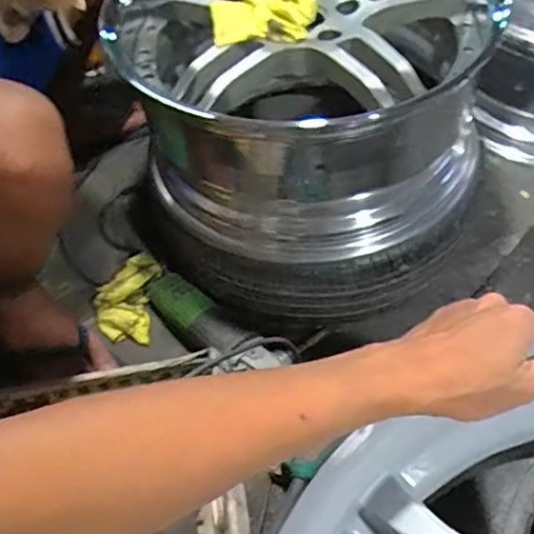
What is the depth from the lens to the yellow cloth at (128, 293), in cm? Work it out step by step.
Edges: (134, 255), (118, 342)
True span across the line of sight ≈ 13.7 cm
Apparent span = √((134 - 118)² + (342 - 255)²) = 88 px
Focal length ≈ 620 px
Distance = focal length × true span / apparent span = 620 × 13.7 / 88 = 96.5 cm
